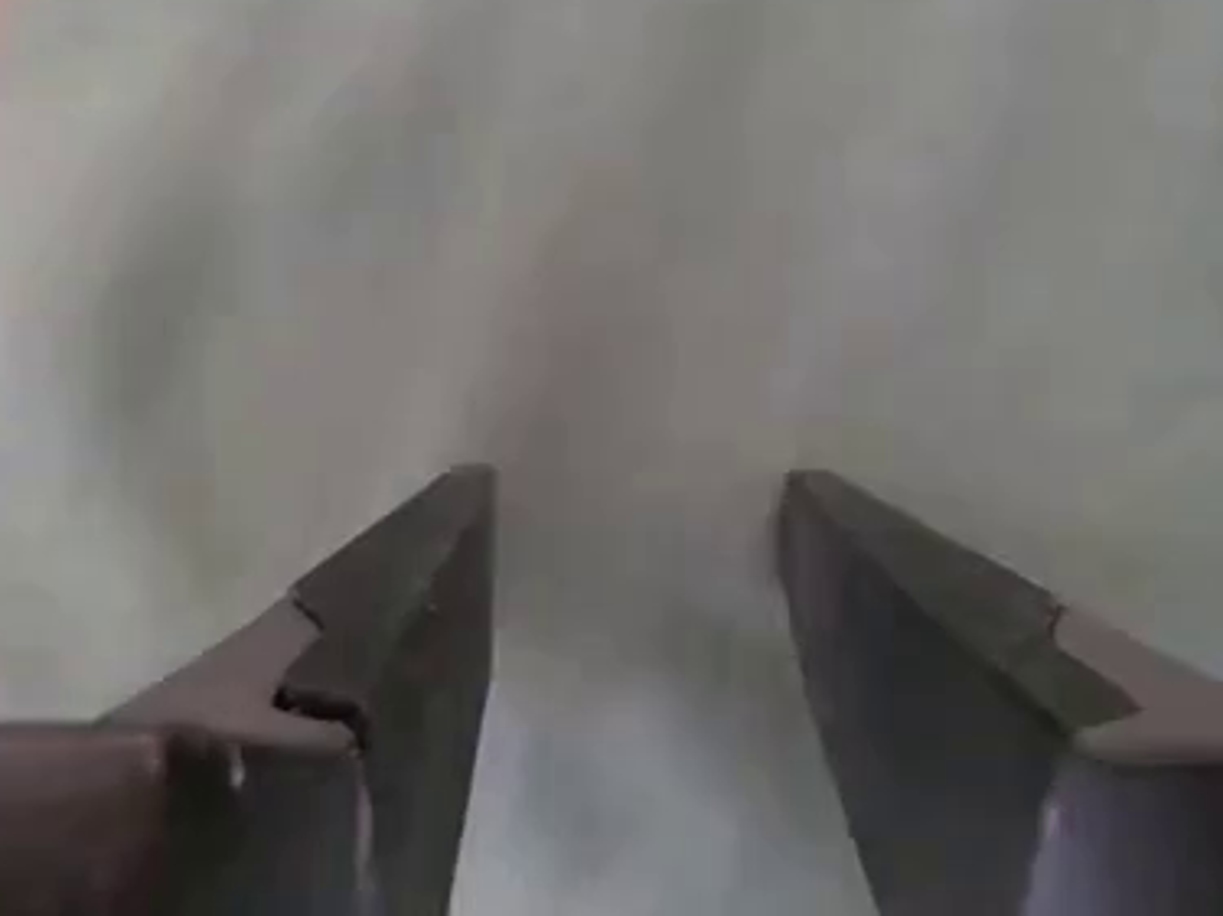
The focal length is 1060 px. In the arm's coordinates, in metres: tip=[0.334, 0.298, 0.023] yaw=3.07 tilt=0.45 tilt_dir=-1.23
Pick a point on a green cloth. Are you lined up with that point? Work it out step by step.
Green cloth: pixel (957, 135)
Where the gripper would land: (641, 505)
Error right in the image ≈ 0.034 m
Error up in the image ≈ 0.041 m
Image right, in the arm's axes = (cos(yaw), sin(yaw)) = (cos(3.07), sin(3.07)) = (-0.997, 0.072)
Image up, in the arm's axes = (-sin(yaw), cos(yaw)) = (-0.072, -0.997)
Move = error right × image right + error up × image up = 0.034 × (-0.997, 0.072) + 0.041 × (-0.072, -0.997) = (-0.037, -0.038) m
New position = tip + move = (0.334, 0.298) + (-0.037, -0.038) = (0.297, 0.260) m
Distance to move = √((-0.037)² + (-0.038)²) = 0.053 m
Lined up (within 0.02 m)? 0.053 ≥ 0.02, so no
